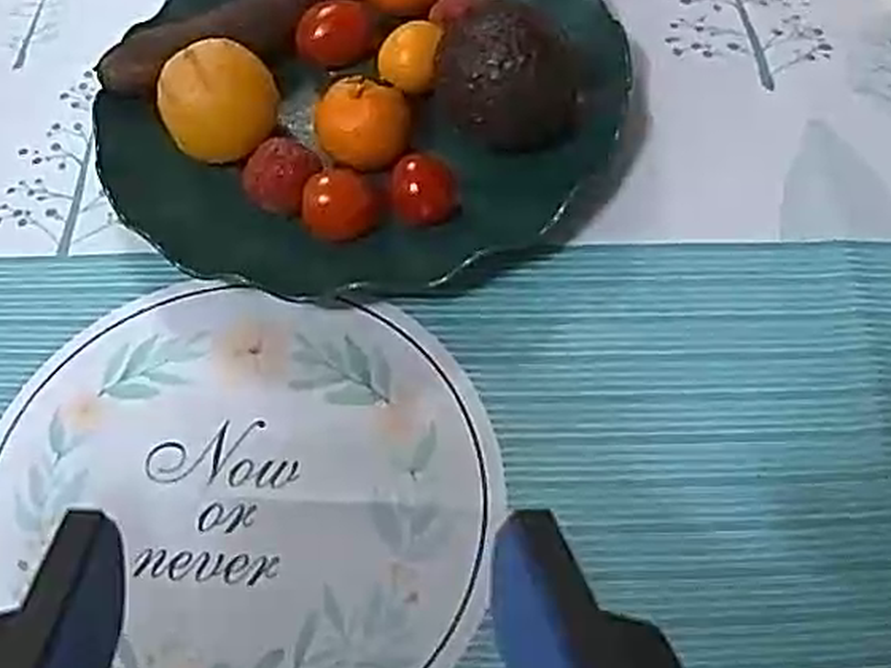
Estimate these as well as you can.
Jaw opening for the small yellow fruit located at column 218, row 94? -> 5.0 cm.
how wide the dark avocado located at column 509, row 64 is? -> 5.6 cm.
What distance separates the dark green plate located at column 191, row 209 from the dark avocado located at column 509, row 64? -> 14.5 cm.
